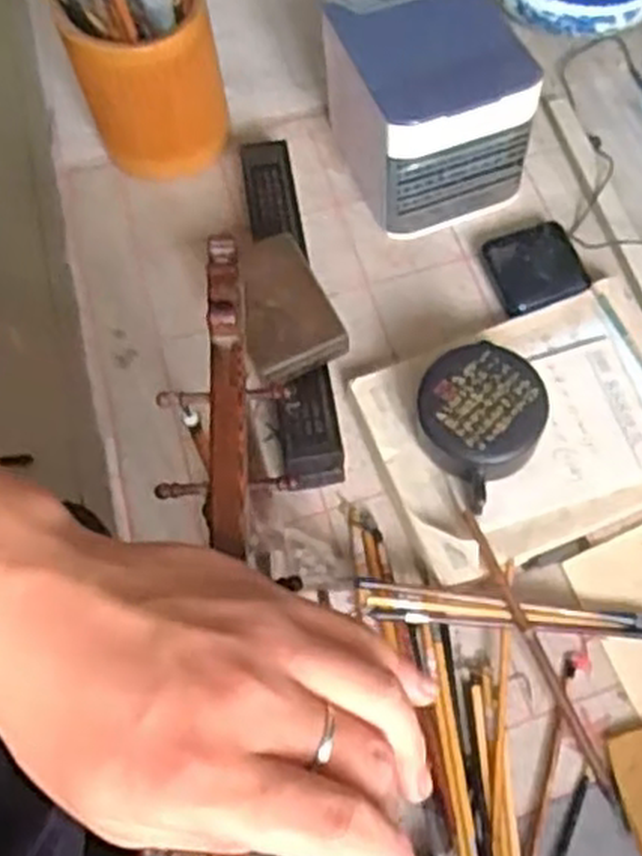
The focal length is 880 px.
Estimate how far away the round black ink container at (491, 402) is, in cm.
68.8
